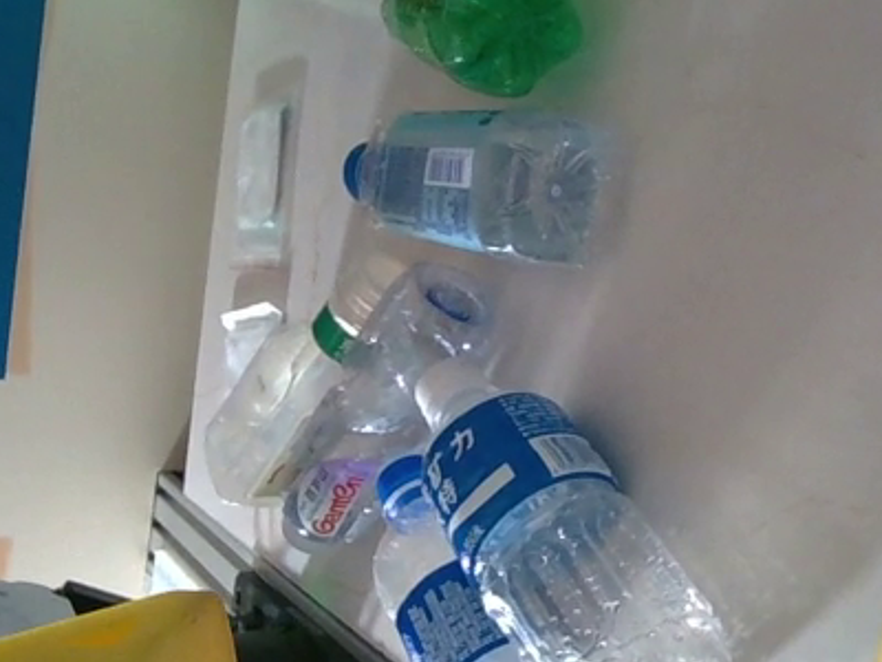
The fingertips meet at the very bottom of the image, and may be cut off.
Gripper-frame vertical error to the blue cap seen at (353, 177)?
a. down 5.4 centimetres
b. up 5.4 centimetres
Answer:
a.
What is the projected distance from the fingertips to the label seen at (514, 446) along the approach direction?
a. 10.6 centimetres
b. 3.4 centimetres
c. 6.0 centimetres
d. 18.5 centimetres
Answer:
d.
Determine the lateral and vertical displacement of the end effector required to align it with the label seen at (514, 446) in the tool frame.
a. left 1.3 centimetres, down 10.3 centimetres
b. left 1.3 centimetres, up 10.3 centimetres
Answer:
a.
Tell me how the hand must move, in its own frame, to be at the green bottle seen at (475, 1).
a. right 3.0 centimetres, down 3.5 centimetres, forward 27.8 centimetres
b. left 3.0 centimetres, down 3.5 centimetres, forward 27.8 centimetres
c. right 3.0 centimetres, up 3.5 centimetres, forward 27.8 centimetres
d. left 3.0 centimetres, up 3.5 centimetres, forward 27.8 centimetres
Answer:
d.
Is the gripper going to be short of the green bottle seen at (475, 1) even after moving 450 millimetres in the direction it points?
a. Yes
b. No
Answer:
b.
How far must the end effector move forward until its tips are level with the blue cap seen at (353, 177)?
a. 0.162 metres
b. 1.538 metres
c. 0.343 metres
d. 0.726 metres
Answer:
c.
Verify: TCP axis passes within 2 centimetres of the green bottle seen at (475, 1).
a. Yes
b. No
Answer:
b.
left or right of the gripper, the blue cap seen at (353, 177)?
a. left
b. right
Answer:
a.
